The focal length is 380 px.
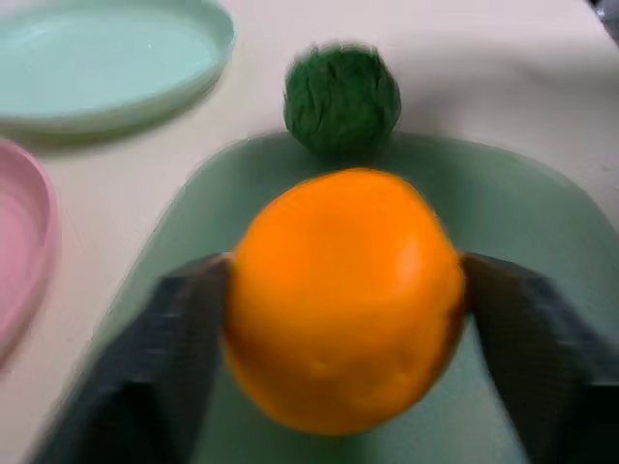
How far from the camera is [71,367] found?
14.1cm

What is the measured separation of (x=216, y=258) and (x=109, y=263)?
0.334ft

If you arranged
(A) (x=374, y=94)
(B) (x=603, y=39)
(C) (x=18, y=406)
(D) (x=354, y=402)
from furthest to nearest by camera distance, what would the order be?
(B) (x=603, y=39), (A) (x=374, y=94), (C) (x=18, y=406), (D) (x=354, y=402)

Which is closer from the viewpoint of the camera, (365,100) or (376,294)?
(376,294)

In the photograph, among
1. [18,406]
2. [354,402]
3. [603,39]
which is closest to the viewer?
[354,402]

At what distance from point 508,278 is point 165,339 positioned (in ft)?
0.23

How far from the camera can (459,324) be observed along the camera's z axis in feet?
0.30

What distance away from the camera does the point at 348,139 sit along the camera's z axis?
0.19m

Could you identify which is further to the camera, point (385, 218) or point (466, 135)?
point (466, 135)

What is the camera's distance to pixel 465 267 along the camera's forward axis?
9.8 cm

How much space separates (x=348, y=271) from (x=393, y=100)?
125mm

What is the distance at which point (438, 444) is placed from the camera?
0.11 meters

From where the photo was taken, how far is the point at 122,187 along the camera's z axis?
0.20 metres

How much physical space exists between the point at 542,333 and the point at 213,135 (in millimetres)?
205

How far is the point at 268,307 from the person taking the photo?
86 millimetres

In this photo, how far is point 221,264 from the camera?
9.4 cm

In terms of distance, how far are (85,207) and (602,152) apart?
11.02 inches

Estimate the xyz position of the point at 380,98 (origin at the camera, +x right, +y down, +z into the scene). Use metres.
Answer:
(0.033, -0.064, 0.178)

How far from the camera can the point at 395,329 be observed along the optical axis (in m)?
0.08

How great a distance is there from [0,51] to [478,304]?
1.219 feet

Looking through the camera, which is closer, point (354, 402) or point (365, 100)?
point (354, 402)

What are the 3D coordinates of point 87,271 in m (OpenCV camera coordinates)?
(-0.099, 0.017, 0.168)

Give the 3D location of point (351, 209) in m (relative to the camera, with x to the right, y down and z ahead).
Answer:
(0.011, -0.006, 0.097)
